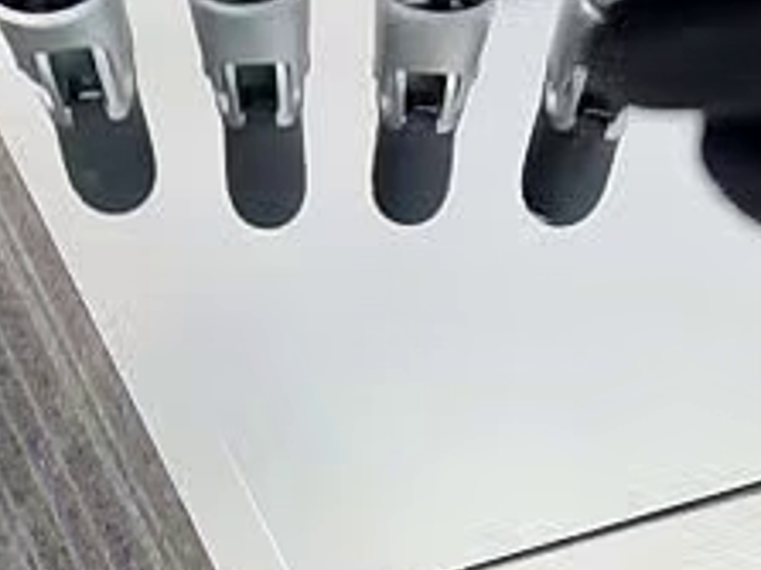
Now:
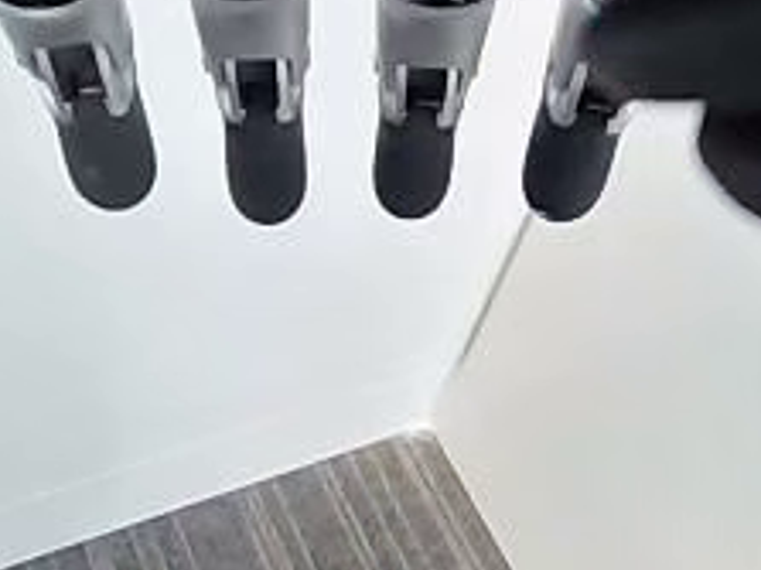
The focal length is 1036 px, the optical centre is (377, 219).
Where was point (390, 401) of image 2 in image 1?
out of view
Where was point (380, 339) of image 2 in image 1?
out of view
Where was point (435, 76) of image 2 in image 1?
on the gripper
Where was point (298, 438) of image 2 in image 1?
out of view
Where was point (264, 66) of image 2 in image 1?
on the gripper
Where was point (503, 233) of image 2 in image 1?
out of view
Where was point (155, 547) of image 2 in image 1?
out of view
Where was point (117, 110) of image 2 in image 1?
on the gripper
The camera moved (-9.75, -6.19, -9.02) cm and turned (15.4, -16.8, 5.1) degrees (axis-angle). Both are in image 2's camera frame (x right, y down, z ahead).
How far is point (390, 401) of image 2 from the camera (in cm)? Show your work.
Match in image 1: out of view, so can't triangulate
Depth ≈ 75.1 cm
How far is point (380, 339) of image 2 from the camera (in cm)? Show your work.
Match in image 1: out of view, so can't triangulate
Depth ≈ 69.3 cm
